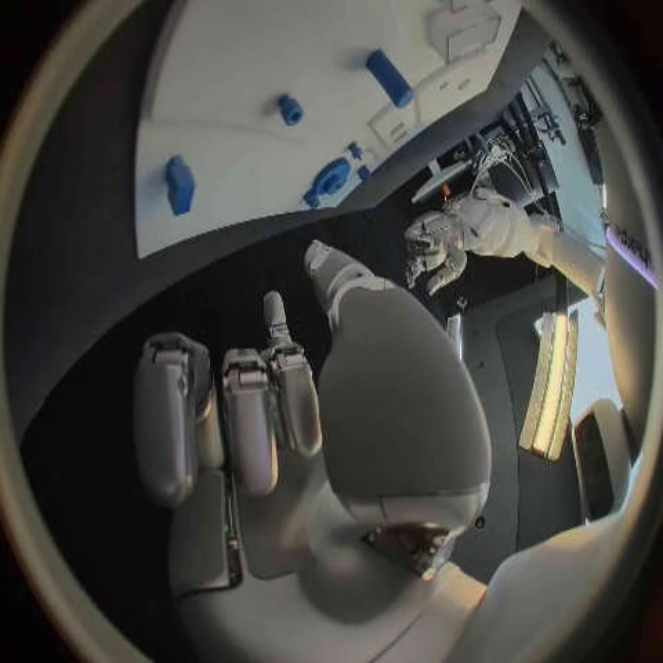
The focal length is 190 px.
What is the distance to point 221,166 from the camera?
10.6 cm

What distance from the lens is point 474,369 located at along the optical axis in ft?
5.479

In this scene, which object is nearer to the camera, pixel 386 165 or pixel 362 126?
pixel 362 126

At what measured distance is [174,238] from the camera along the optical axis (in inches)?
5.24

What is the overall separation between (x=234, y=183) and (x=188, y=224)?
52mm

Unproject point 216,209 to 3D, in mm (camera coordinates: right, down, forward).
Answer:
(-106, -94, 147)

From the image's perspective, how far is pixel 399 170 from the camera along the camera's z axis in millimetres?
426

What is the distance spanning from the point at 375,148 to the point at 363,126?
84 mm

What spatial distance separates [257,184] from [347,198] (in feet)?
1.017

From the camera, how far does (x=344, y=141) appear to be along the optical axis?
179mm

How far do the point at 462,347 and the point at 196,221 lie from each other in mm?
2679

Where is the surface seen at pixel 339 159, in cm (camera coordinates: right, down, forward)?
(1.7, -18.6, 21.1)

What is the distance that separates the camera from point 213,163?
9.8 cm

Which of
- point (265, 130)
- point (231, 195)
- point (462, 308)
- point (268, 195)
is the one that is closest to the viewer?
point (265, 130)

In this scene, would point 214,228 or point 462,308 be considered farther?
point 462,308

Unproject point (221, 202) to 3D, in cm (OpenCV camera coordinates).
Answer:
(-9.9, -9.7, 14.4)

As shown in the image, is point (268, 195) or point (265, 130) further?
point (268, 195)

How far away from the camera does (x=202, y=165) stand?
9.2cm

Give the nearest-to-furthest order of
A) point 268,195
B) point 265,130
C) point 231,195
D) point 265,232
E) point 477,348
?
1. point 265,130
2. point 231,195
3. point 268,195
4. point 265,232
5. point 477,348

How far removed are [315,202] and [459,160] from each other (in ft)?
5.140

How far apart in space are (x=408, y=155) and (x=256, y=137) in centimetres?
40.4

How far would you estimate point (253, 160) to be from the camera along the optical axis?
12.4 centimetres

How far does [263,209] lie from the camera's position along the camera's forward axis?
211 mm
